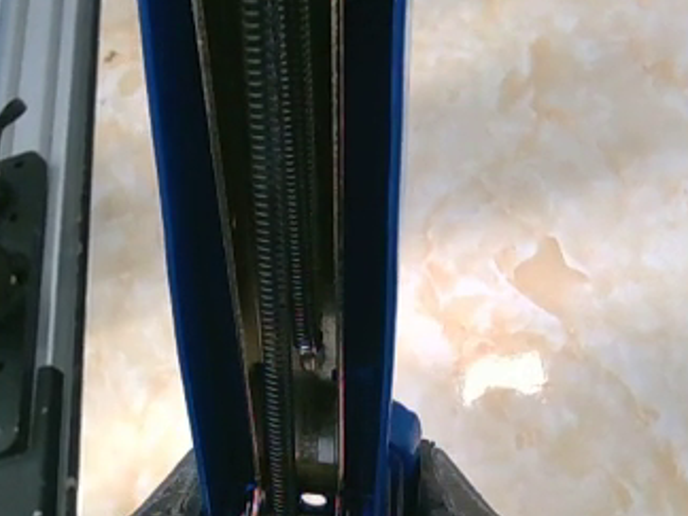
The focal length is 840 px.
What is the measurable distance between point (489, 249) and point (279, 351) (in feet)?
0.98

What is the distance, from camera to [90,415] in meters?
0.42

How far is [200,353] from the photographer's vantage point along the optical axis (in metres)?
0.11

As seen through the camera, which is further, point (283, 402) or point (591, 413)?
point (591, 413)

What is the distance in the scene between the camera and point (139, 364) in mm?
428

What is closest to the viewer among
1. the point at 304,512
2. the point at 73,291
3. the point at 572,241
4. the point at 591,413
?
the point at 304,512

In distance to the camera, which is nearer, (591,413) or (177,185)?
(177,185)

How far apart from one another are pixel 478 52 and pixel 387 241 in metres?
0.38

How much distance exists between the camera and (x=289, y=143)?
0.10 metres

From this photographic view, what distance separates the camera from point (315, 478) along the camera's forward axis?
118mm

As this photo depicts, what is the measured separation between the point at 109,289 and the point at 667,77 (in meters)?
0.31

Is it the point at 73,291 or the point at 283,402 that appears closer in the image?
the point at 283,402

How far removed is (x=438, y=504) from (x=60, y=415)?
1.178 ft

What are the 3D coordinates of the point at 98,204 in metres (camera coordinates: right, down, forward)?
(-0.144, -0.030, 0.497)

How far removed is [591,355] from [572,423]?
0.03 metres

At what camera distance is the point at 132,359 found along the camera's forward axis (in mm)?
431

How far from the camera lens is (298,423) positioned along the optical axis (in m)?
0.12

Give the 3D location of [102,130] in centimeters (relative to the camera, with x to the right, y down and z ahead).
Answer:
(-15.0, -7.8, 52.9)

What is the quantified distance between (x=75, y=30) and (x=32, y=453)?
1.019 ft

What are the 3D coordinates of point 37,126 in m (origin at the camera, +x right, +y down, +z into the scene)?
(-0.195, -0.083, 0.541)

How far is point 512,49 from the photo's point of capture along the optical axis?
1.504 ft

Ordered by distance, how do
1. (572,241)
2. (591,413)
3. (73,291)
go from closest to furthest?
(591,413)
(572,241)
(73,291)

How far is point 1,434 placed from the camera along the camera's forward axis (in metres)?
0.42
